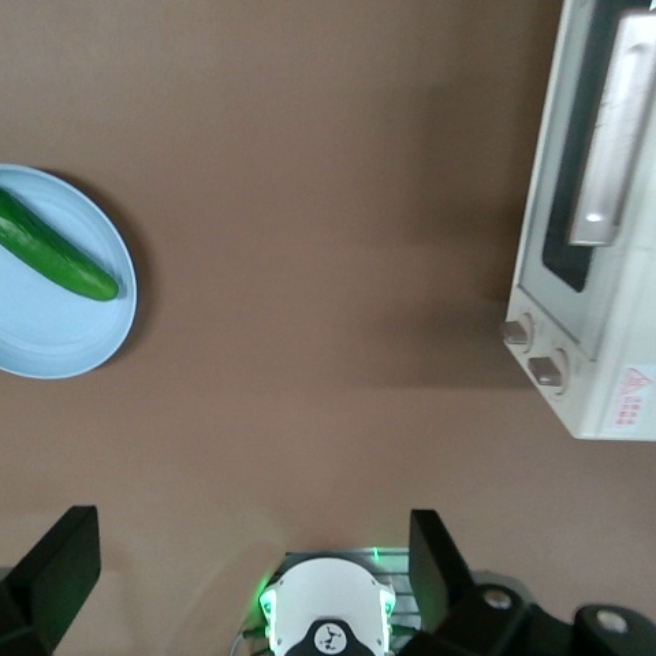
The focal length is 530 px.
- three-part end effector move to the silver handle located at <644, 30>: Right by 20 centimetres, up by 20 centimetres, forward by 16 centimetres
